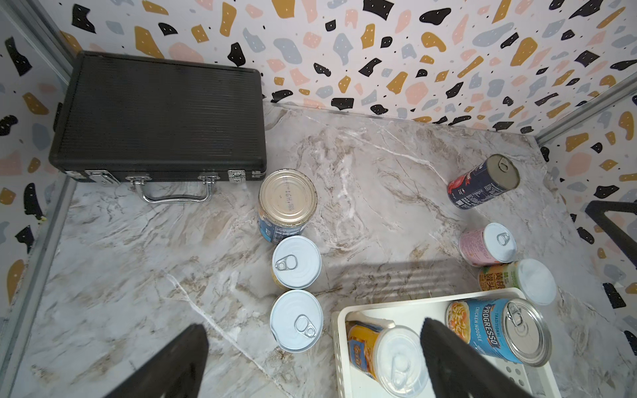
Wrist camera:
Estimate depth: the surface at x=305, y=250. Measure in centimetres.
34.5 cm or so.
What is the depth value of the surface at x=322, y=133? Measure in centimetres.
About 50.4 cm from the camera.
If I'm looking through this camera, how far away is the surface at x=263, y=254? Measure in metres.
0.388 m, roughly.
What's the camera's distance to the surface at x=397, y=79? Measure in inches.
Its depth is about 19.8 in.
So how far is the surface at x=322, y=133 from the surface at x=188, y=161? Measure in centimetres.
Estimated: 28.0 cm.
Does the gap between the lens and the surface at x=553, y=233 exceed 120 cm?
nope
